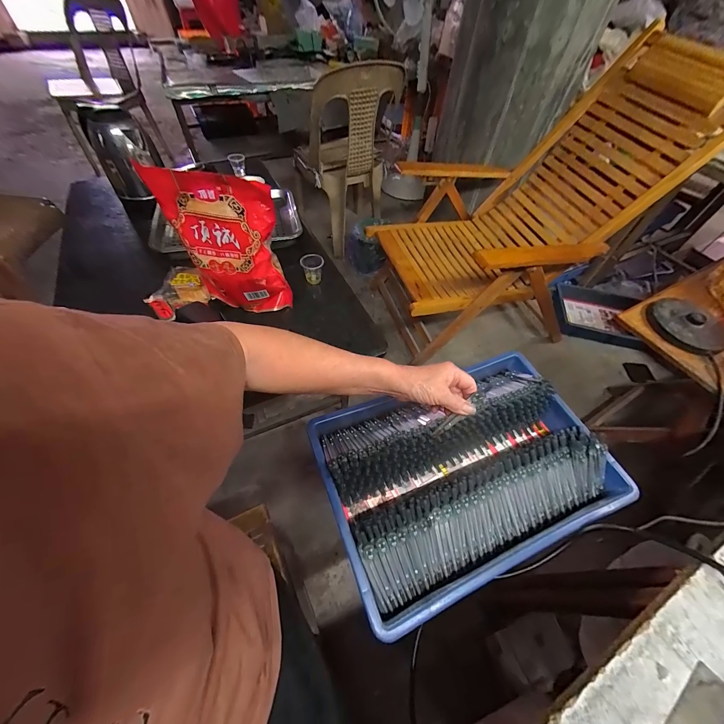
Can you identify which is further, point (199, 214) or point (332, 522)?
point (332, 522)

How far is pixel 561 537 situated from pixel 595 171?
46.70 inches

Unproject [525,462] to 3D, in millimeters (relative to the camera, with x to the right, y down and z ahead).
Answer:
(241, 149, 455)

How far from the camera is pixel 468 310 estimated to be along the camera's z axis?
39.71 inches

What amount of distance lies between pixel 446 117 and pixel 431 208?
0.379m

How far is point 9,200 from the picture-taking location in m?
0.970

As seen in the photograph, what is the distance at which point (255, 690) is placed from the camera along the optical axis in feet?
0.905

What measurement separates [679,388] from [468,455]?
875mm

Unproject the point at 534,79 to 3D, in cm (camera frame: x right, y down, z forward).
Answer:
(53.8, -87.8, 95.7)

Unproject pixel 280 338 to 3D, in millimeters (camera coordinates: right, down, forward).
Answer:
(-91, -26, 342)

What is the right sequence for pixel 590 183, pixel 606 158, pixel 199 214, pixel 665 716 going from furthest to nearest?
pixel 590 183, pixel 606 158, pixel 199 214, pixel 665 716

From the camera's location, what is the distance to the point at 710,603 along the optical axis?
0.298 m

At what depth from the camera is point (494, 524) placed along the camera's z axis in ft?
1.433

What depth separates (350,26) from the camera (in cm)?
167.8

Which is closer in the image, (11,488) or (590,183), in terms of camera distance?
(11,488)

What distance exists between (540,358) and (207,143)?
2.600 metres

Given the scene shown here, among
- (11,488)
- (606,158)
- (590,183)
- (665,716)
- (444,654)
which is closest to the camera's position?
(11,488)

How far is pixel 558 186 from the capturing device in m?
1.108

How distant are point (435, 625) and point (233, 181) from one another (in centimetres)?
98.3

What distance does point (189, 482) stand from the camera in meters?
0.202

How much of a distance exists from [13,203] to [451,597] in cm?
156.6

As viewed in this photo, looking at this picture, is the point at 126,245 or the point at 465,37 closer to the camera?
the point at 126,245

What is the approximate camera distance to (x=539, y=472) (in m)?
0.455
